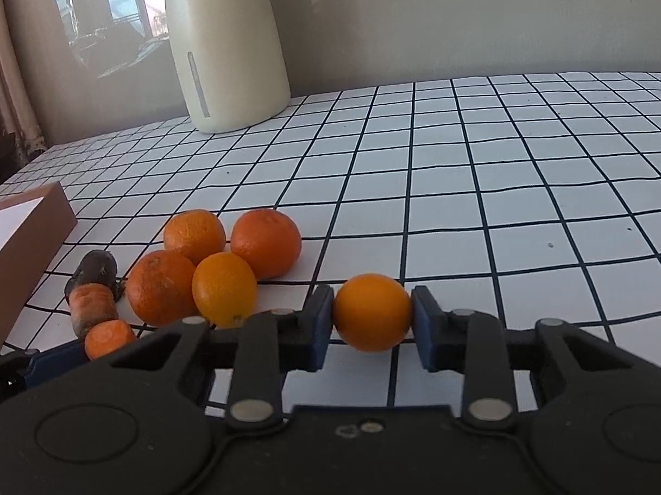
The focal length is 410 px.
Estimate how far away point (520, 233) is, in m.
0.22
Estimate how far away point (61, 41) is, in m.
0.54
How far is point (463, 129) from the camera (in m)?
0.35
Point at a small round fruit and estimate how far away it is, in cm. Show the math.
Pixel: (371, 306)
Edges: (372, 273), (372, 351)
Apparent size = 351 − 273 = 78 px
Real size ≈ 2.6 cm
Distance = focal length × real size ÷ apparent size = 410 × 2.6 ÷ 78 = 13.7 cm
